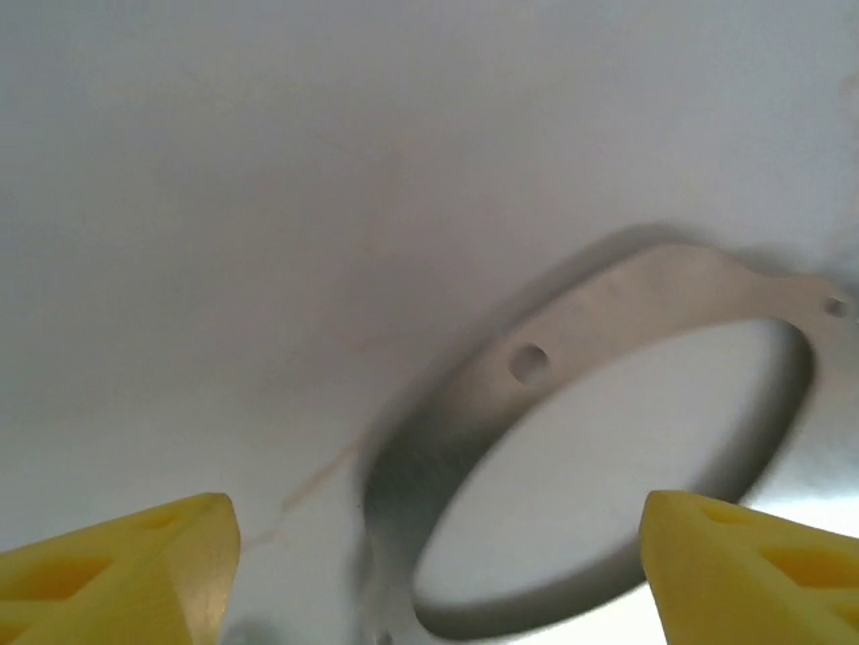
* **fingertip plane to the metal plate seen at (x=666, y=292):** 5.2 cm
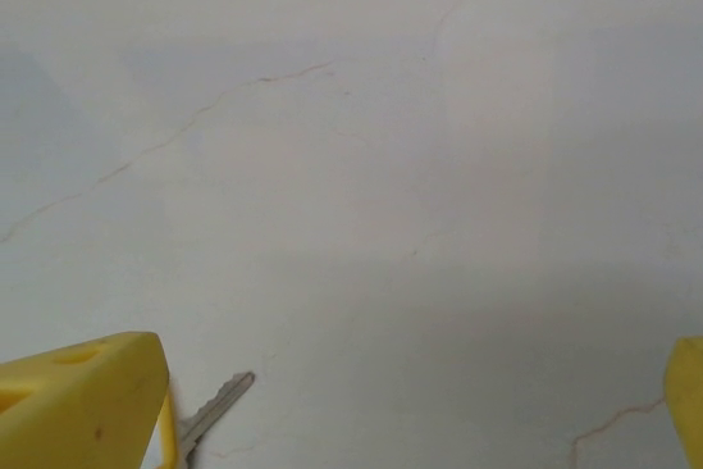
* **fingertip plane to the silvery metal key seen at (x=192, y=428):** 5.2 cm
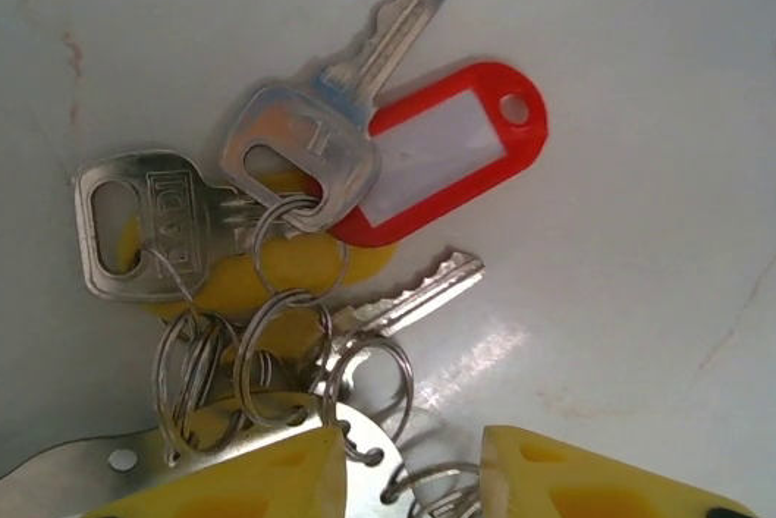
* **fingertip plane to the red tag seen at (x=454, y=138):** 3.7 cm
